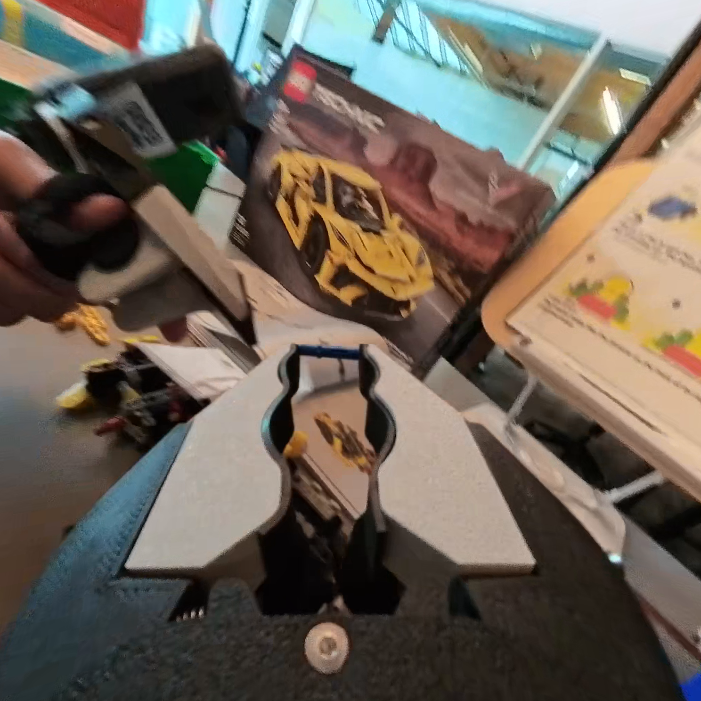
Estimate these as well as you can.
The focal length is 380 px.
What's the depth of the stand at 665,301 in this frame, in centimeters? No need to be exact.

38

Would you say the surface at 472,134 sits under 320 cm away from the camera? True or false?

False

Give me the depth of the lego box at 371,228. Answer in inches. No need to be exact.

19

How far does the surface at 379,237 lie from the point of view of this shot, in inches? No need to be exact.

19

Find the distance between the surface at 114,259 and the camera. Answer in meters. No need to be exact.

0.17

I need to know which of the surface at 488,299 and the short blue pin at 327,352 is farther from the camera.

surface at 488,299

